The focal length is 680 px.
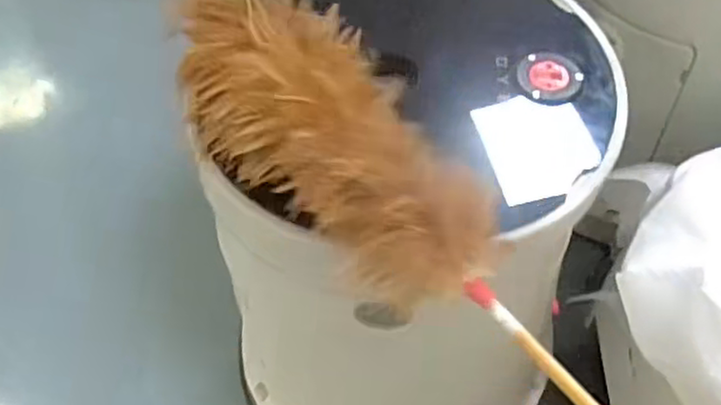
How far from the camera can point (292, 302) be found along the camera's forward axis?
118.1 centimetres

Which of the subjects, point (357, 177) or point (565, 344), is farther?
point (565, 344)

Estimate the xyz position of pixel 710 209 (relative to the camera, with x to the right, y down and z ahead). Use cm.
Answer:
(45.1, 0.9, 86.6)

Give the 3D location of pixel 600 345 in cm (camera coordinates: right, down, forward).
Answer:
(44.0, 26.2, 123.1)

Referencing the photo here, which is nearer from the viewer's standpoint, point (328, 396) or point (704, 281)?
point (704, 281)

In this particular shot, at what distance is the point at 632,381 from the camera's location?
43.07 inches

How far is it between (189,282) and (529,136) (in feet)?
2.977

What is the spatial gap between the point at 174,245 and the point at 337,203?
999mm

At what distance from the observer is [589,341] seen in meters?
1.290

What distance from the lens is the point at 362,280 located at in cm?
56.8

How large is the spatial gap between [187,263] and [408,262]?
1.091 m

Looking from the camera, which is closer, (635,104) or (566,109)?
(635,104)

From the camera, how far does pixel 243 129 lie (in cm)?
67.4

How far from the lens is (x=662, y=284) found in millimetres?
814

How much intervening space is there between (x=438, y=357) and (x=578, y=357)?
0.286 metres

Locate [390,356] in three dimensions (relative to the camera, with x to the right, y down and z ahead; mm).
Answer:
(57, 284, 1248)

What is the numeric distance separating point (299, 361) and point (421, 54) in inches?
23.15

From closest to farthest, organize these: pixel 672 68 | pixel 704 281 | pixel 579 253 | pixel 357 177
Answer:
1. pixel 357 177
2. pixel 704 281
3. pixel 672 68
4. pixel 579 253

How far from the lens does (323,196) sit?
2.030ft

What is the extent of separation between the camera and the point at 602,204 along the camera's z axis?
4.789 feet

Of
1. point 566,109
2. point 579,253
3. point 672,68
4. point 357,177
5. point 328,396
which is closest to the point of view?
point 357,177

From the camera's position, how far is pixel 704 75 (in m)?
1.140

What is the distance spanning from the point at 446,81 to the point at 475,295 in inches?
18.76
